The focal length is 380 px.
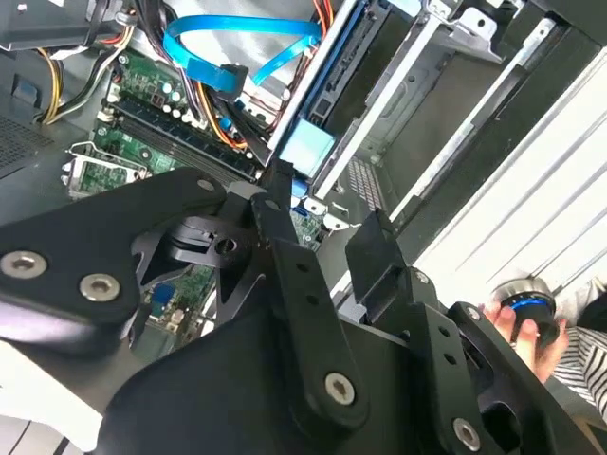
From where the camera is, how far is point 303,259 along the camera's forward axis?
0.090 m

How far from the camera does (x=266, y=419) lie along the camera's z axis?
6.0 cm

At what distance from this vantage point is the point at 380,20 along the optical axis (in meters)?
0.177

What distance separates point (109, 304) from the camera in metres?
0.062

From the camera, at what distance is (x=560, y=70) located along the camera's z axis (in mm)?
165

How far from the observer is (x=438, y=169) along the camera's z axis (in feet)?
0.647

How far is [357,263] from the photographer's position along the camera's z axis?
0.454 ft

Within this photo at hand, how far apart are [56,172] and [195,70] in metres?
0.254

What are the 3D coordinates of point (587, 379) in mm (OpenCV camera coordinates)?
(541, 291, 703)

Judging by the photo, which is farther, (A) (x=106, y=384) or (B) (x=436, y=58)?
(B) (x=436, y=58)

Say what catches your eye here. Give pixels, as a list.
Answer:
- blue flat cable (211, 73)

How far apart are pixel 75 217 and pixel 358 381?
0.206 ft

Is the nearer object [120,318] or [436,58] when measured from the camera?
[120,318]

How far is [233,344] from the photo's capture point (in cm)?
6.9

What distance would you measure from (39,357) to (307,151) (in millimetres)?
166

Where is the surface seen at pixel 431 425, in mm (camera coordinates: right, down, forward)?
(23, 35, 66)

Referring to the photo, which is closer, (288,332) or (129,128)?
(288,332)
